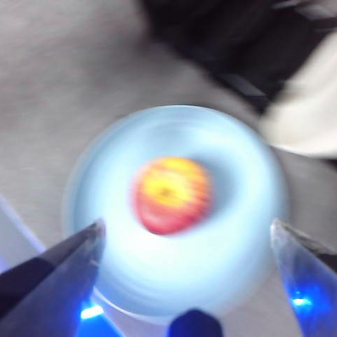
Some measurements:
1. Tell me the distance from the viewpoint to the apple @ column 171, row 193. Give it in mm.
252
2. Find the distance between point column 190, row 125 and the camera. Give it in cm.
31.9
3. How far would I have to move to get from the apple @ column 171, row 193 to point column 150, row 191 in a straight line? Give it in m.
0.017
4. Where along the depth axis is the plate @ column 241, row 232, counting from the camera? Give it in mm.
293
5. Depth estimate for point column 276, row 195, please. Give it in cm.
30.1
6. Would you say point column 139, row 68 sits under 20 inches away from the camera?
yes
